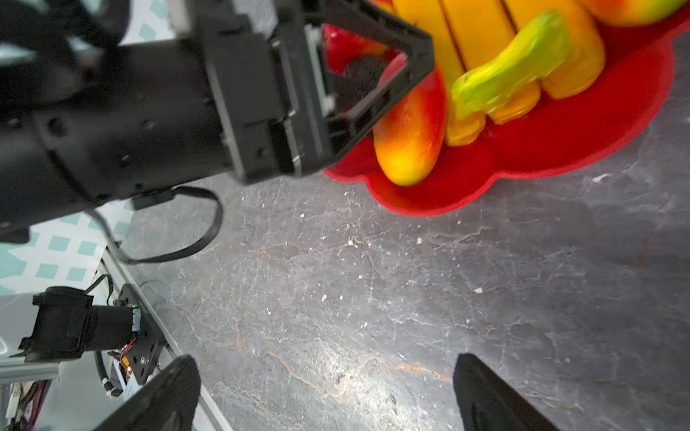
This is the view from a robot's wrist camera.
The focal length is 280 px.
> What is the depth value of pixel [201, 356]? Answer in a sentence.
From where the picture was taken, pixel [201, 356] is about 33.7 cm away.
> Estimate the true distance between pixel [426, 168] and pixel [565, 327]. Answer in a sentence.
Between pixel [426, 168] and pixel [565, 327], the distance is 11.7 cm.
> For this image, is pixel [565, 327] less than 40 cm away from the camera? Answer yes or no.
yes
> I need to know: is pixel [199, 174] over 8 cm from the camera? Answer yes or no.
yes
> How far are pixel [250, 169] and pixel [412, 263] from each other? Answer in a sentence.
The straight-line distance between pixel [250, 169] and pixel [412, 263] is 15.8 cm.
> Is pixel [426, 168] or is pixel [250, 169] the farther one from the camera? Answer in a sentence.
Measured from the camera, the farther of pixel [426, 168] and pixel [250, 169] is pixel [426, 168].
